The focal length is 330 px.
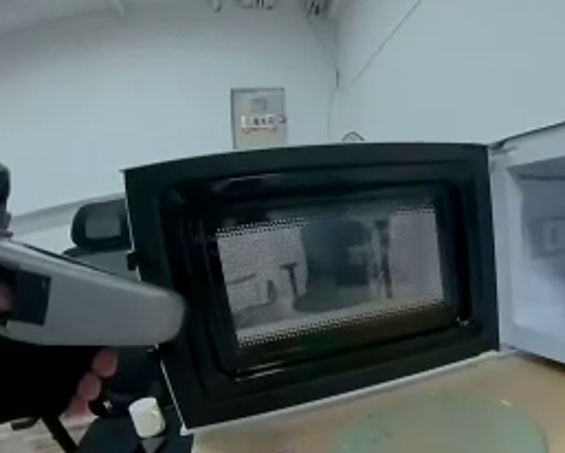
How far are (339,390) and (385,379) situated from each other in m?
0.047

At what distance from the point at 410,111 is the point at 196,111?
1780 mm

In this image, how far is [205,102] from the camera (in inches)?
112.20

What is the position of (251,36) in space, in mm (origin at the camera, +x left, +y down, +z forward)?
(344, -1603, 2878)

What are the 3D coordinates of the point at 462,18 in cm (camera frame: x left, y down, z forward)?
(-67.9, -94.1, 121.6)

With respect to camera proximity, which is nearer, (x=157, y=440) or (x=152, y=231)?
(x=152, y=231)

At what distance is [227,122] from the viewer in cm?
285.7

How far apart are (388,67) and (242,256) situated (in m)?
2.021

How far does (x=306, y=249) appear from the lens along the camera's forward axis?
0.312 m

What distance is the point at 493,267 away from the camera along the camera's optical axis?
295 mm

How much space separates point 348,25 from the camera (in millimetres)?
2520

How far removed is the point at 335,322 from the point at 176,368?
15.2 centimetres

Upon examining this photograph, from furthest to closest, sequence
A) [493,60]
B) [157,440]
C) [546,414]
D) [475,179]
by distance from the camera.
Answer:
[493,60] → [157,440] → [475,179] → [546,414]

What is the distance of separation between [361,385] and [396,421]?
0.715 ft

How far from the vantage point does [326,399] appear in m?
0.303

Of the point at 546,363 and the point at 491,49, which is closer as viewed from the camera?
the point at 546,363

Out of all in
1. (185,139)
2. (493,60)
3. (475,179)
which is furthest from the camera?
(185,139)

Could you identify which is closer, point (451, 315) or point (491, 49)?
point (451, 315)

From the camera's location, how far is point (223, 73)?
2.863 meters

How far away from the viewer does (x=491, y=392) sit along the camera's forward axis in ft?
0.778

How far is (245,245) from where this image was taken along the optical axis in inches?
12.19

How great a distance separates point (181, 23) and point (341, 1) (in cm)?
132.4

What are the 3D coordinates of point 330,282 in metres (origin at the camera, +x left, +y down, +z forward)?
(-0.044, 0.052, 0.312)
